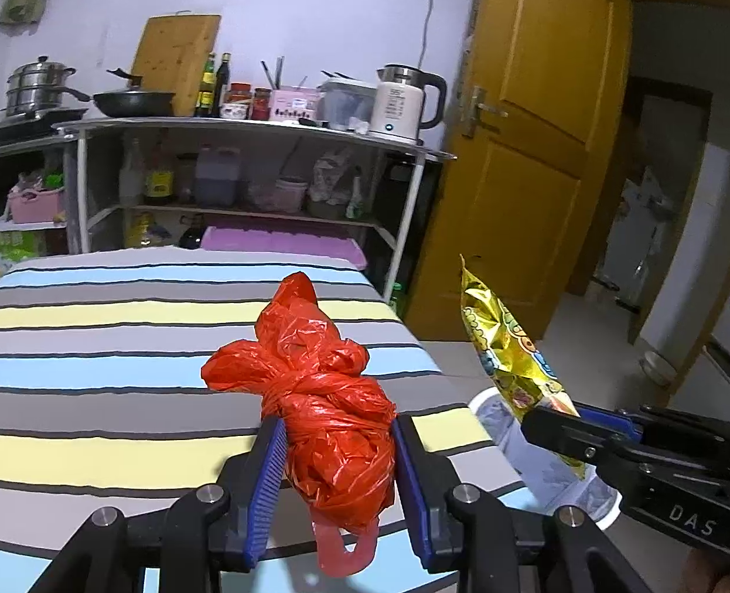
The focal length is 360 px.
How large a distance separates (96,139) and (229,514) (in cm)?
125.0

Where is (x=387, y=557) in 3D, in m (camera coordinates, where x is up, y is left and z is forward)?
(-0.164, -0.017, 0.185)

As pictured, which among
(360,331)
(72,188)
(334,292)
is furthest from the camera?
(72,188)

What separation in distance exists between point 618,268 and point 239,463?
3.66 metres

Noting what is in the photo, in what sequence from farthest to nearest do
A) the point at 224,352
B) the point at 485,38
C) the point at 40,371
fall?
the point at 485,38
the point at 40,371
the point at 224,352

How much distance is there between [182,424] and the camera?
241 mm

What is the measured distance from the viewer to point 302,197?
1.28 metres

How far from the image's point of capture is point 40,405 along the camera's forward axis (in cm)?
20.0

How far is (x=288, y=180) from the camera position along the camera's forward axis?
125.1 centimetres

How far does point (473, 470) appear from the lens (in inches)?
10.47

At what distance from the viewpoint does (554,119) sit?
44.08 inches

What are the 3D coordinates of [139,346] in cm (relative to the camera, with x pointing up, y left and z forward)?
(-4.5, 22.3, 30.4)

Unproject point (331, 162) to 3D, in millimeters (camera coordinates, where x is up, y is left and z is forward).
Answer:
(446, 105, 1130)

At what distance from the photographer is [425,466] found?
88mm

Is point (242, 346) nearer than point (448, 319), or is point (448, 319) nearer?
point (242, 346)

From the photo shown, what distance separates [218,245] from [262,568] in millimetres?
1034

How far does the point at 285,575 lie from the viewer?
160 mm

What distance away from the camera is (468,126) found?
105.9 centimetres

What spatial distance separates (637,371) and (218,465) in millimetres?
2367

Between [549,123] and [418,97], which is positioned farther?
[549,123]

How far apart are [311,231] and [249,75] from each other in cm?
67.1

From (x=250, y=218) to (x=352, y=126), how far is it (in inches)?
20.59

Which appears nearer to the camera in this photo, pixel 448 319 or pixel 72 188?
pixel 72 188
